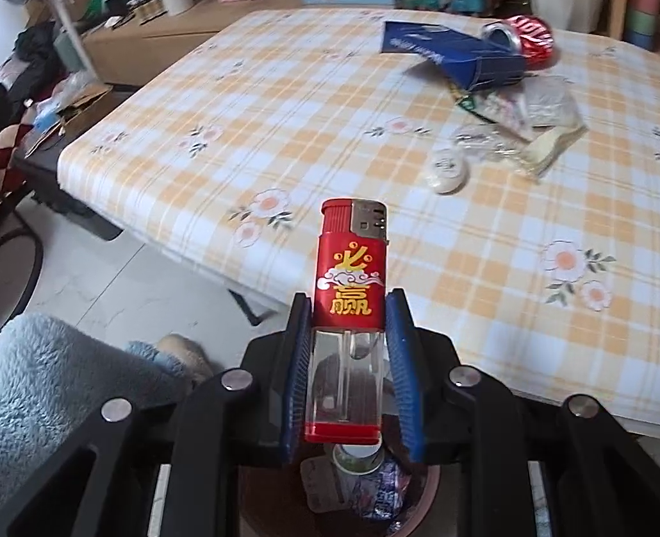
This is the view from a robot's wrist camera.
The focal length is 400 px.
> Looking at this photo, would you say the spot at [380, 485] is nearer to the camera than the red lighter at [350, 303]?
no
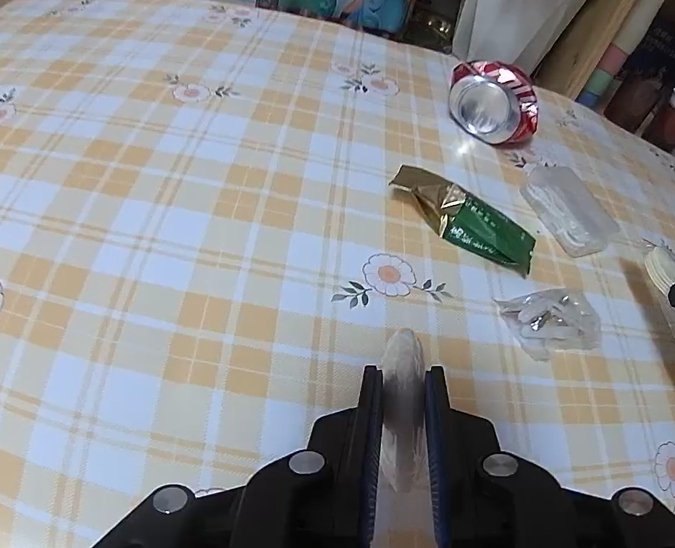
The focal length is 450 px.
> Looking at this photo, would you say the green-and-gold sachet at [464, 221] is nearer to the camera than the crushed red can at [493, 110]?
yes
